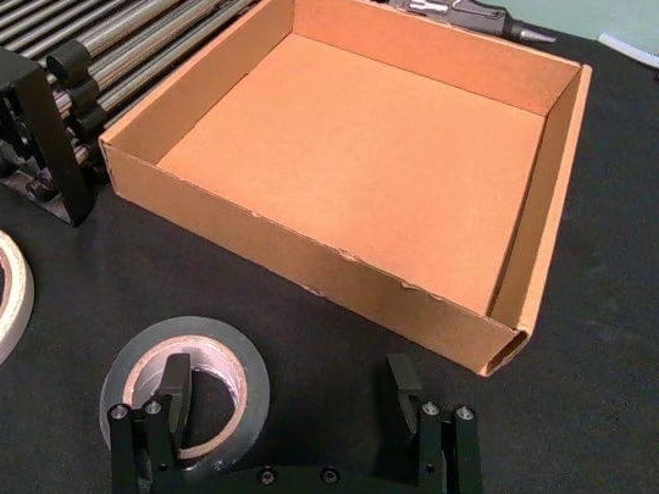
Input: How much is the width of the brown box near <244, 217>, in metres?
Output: 0.203 metres.
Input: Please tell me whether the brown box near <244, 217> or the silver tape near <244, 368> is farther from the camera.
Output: The brown box.
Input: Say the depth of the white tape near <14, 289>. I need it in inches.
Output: 8.1 inches.
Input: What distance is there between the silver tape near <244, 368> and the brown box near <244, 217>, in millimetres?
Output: 64 millimetres.
